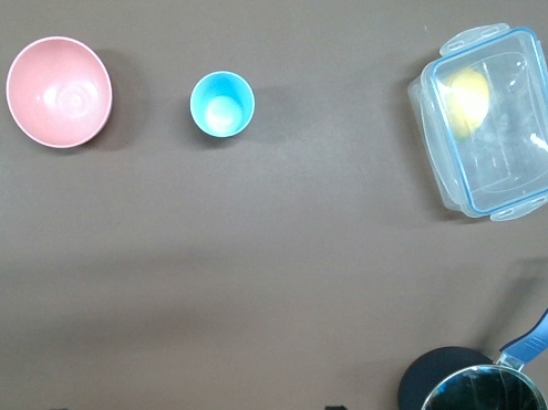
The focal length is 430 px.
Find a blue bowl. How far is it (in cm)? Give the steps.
Location: (221, 97)
Edge pixels: (222, 71), (222, 137)
Size in the image = 137 - 71 = 66 px
Real size ≈ 8.8 cm
Distance from the camera = focal length * real size / size in the image = 430 * 8.8 / 66 = 57.3 cm
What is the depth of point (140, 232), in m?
0.62
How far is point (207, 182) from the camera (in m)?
0.60
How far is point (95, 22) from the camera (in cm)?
57.5
